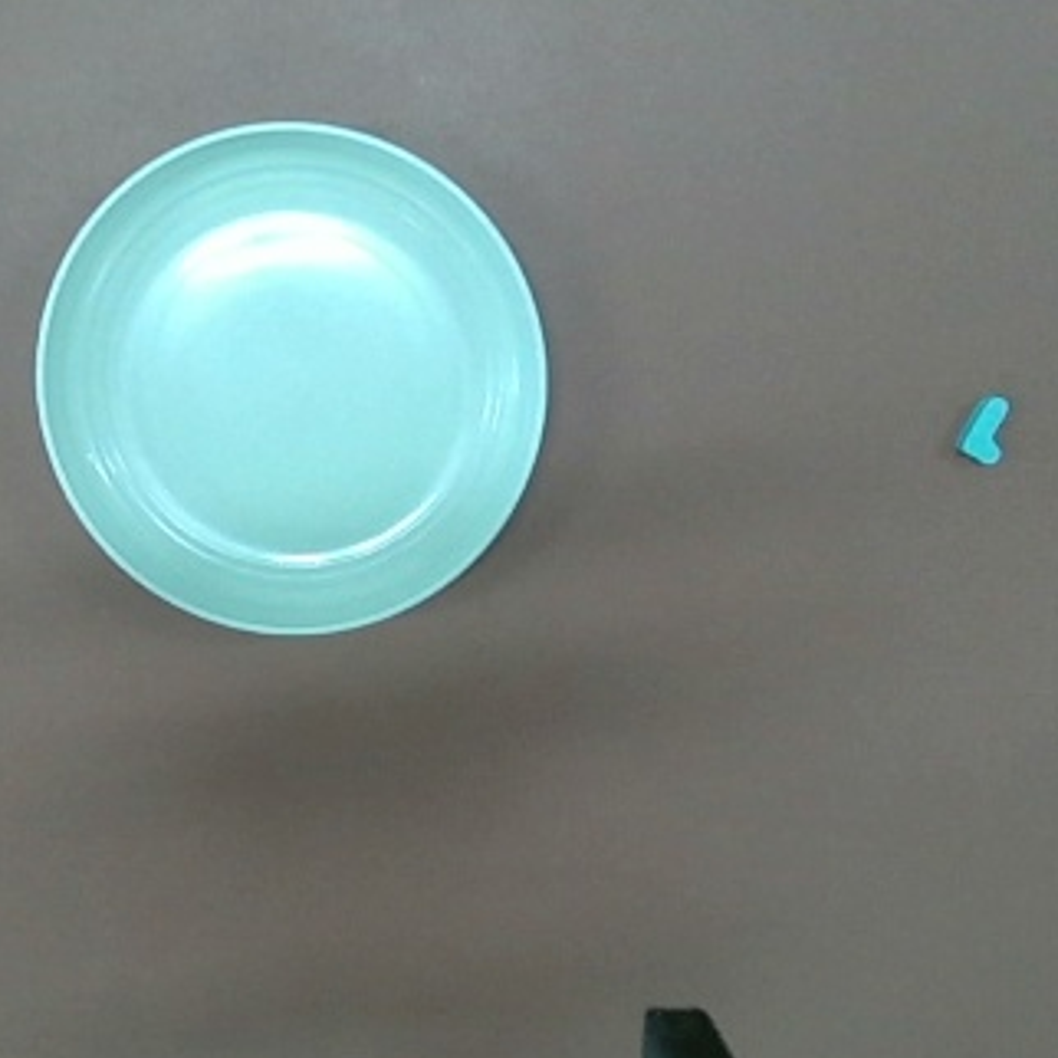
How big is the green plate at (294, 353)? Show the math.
Physical size ≈ 19.7 cm
Edges: (110, 197), (473, 560)
Size in the image = √((473 - 110)² + (560 - 197)²) = 513 px
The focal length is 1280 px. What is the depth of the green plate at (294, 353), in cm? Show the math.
Distance from the camera = focal length × physical size / size in the image = 1280 × 19.7 / 513 = 49.2 cm
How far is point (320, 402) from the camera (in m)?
0.507
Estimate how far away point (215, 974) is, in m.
0.571
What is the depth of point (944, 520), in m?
0.524
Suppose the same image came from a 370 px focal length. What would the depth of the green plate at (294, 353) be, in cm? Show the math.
Distance from the camera = focal length × physical size / size in the image = 370 × 19.7 / 513 = 14.2 cm
